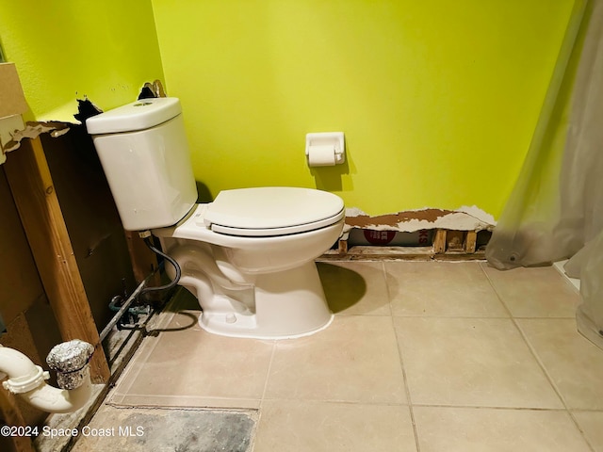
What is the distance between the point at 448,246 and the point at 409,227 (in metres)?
0.19

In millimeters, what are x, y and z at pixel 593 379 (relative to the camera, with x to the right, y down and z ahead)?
(806, 426, 1217)

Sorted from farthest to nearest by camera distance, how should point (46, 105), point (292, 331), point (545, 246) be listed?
point (545, 246) > point (292, 331) > point (46, 105)

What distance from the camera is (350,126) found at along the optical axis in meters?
1.68

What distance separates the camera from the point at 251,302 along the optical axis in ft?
4.95

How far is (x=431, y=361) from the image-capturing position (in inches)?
51.5

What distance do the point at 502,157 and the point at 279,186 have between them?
859mm

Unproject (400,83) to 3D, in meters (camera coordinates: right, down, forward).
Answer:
(0.36, -0.52, 1.60)

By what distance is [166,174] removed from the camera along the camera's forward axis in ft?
4.20

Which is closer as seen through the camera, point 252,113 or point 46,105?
point 46,105

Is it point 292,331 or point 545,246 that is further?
point 545,246

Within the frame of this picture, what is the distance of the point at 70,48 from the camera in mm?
1123

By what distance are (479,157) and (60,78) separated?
1414mm

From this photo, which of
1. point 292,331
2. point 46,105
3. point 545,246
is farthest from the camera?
point 545,246

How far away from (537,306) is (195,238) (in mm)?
1185

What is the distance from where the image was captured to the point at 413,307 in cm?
156

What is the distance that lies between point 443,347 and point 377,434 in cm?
40

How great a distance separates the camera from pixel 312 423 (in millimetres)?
1123

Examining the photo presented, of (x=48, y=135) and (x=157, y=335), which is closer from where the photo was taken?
(x=48, y=135)

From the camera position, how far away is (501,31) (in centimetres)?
151

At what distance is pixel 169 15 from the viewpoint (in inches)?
61.9

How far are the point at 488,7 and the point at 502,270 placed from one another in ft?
3.19

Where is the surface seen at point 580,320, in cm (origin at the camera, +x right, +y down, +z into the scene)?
(90, 31, 142)
